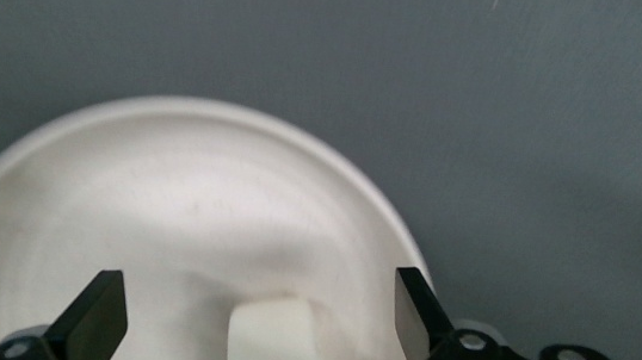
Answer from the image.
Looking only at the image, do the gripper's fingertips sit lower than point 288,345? no
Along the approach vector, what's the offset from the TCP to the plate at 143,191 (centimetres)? about 2.9 cm
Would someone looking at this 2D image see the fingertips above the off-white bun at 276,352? yes
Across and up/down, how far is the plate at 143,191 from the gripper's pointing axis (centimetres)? 5.0 cm to the left, 3.2 cm up
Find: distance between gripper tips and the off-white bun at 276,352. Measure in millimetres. about 28 mm
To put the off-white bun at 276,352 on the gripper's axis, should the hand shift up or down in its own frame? down
